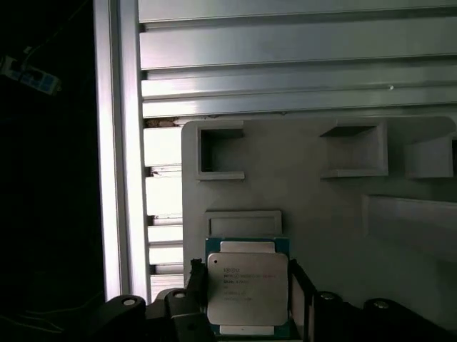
Any idea how wide the square silver-faced cpu is?
(1) 0.019 m (2) 0.040 m
2
